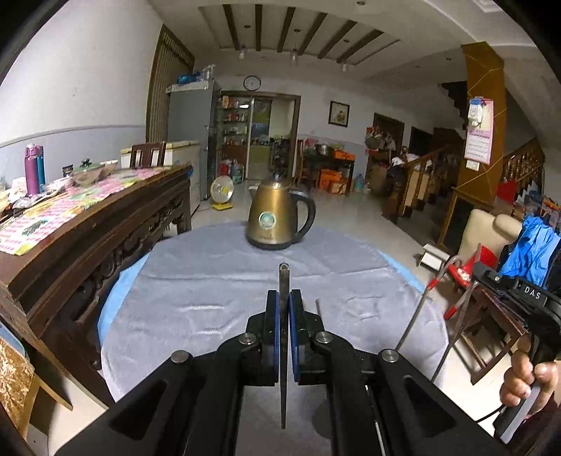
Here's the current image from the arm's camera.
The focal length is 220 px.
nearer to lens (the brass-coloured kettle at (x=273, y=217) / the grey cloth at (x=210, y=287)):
grey cloth
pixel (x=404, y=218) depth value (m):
2.9
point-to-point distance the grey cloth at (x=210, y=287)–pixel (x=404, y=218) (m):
3.2
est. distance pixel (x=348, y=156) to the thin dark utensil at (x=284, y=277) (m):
4.3
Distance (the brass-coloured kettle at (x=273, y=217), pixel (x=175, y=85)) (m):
2.9
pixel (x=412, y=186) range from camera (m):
2.8
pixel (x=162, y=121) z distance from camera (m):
2.3
